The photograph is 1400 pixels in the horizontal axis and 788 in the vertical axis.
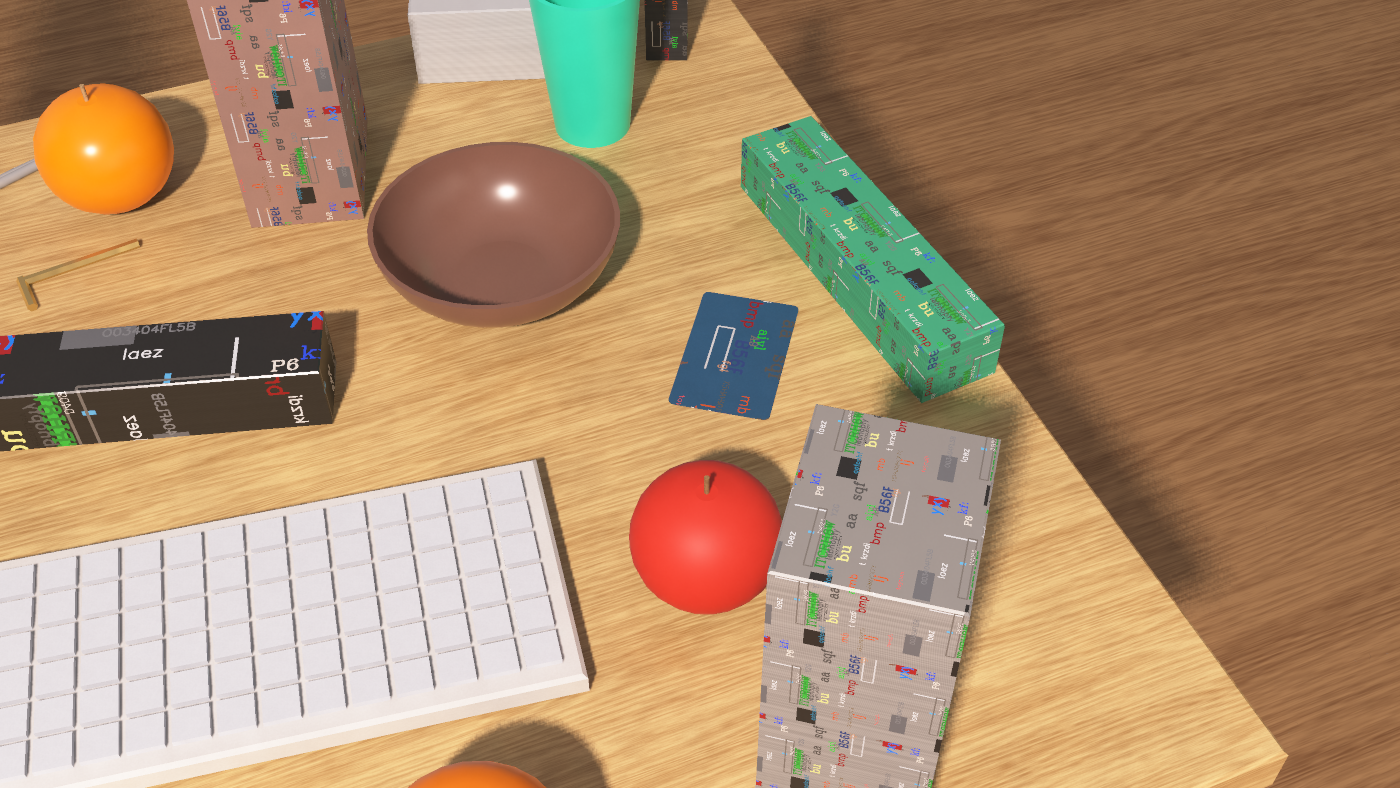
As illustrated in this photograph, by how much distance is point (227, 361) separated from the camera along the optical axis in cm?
77.4

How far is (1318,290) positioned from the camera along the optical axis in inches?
71.90

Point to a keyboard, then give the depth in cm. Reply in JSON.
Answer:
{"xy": [282, 632], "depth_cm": 69.3}

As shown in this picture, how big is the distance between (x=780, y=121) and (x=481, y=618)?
0.411m

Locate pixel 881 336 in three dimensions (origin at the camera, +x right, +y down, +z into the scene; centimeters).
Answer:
(9.6, -3.1, 82.3)

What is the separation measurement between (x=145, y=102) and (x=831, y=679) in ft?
1.874

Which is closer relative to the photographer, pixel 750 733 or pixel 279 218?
pixel 750 733

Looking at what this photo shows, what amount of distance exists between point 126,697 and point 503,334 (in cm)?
27.7

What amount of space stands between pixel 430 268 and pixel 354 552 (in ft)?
0.675

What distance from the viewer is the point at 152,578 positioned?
0.713 m

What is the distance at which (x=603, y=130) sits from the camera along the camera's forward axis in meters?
0.941

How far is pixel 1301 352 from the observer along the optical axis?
175.8 centimetres

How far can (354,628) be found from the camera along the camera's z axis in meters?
0.694

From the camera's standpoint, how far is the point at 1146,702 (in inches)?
27.09

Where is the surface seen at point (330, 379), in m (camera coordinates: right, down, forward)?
(-0.192, -0.008, 0.803)

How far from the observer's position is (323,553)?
0.722 metres

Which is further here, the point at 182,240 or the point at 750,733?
the point at 182,240

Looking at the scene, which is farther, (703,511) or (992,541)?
(992,541)
